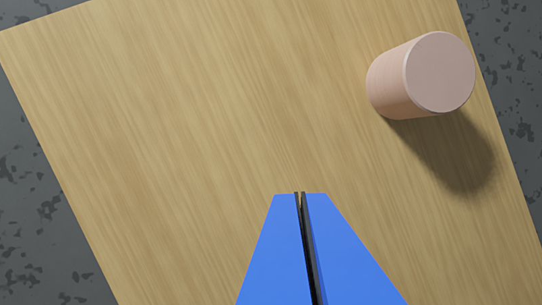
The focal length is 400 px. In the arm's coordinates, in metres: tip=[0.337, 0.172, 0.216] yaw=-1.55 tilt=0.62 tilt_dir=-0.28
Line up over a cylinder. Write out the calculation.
Cylinder: pixel (422, 77)
Where the gripper would land, going straight down: (233, 172)
Error right in the picture: about 0.097 m
Error up in the picture: about 0.050 m
Picture right, in the arm's axes = (cos(yaw), sin(yaw)) = (cos(-1.55), sin(-1.55)) = (0.021, -1.000)
Picture up, in the arm's axes = (-sin(yaw), cos(yaw)) = (1.000, 0.021)
Move = error right * picture right + error up * picture up = 0.097 * (0.021, -1.000) + 0.050 * (1.000, 0.021) = (0.052, -0.096) m
Target = tip + move = (0.337, 0.172) + (0.052, -0.096) = (0.389, 0.076) m
Distance to move = sqrt(0.052^2 + (-0.096)^2) = 0.109 m
Lined up before the move (within 0.02 m)? 0.109 >= 0.02, so no
